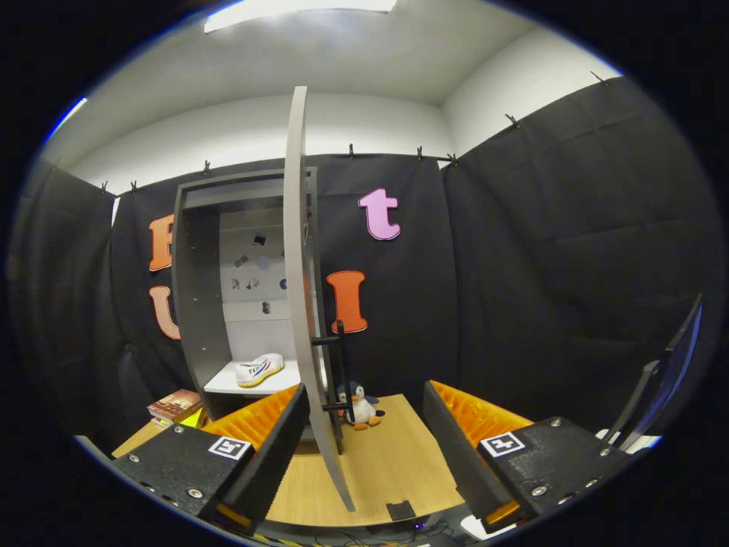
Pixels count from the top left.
(1) I want the one farther from the camera, the toy penguin at <359, 406> or the cabinet at <202, 304>. Answer in JSON.
Solution: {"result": "toy penguin"}
(2) How far is pixel <564, 386> from me, looking through this camera in inches? Answer in JSON.
Solution: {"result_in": 22.2}
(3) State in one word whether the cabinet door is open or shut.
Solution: Open
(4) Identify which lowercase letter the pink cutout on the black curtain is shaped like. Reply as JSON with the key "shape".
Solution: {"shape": "letter t"}
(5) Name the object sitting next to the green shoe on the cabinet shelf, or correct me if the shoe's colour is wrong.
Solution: The shoe is white, not green.
